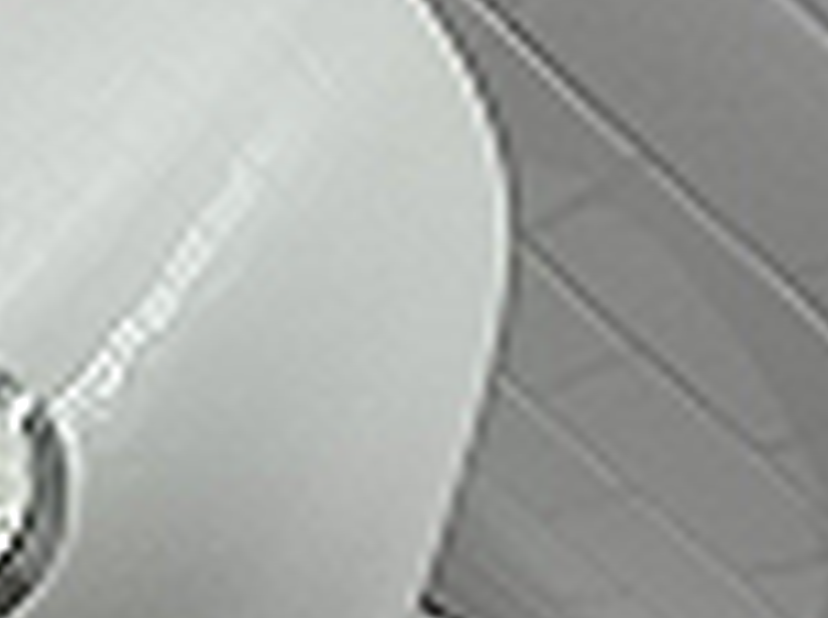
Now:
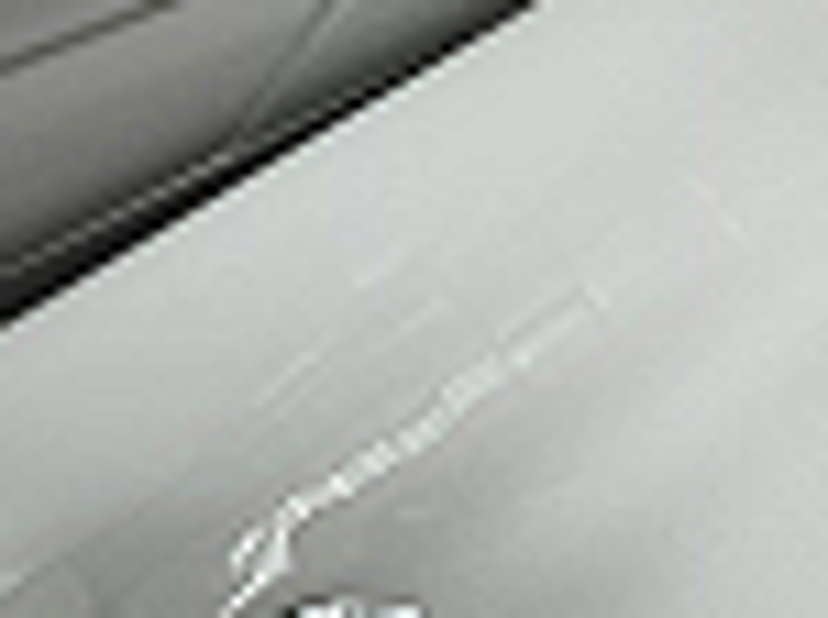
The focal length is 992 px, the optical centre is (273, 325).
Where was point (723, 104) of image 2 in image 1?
out of view
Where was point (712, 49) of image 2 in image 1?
out of view
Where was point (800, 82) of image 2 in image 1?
out of view
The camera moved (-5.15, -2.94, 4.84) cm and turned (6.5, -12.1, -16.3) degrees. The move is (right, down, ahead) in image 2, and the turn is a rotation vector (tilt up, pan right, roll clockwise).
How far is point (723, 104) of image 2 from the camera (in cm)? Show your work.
In image 1: out of view, so can't triangulate
Estimated depth: about 22.3 cm
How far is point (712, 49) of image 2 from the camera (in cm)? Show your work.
In image 1: out of view, so can't triangulate
Estimated depth: about 22.9 cm
